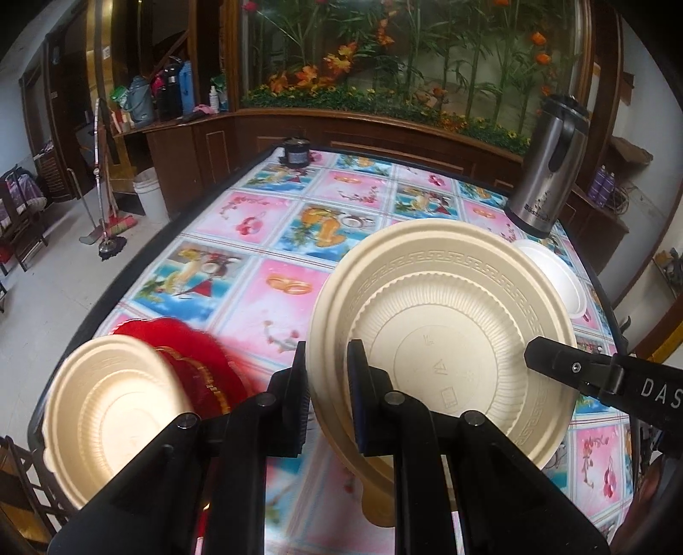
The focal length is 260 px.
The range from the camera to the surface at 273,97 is 43.1 in.
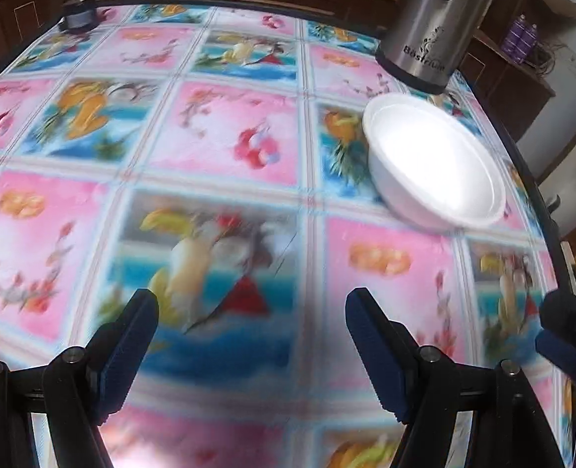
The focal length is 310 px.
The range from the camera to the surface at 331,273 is 8.2 in.
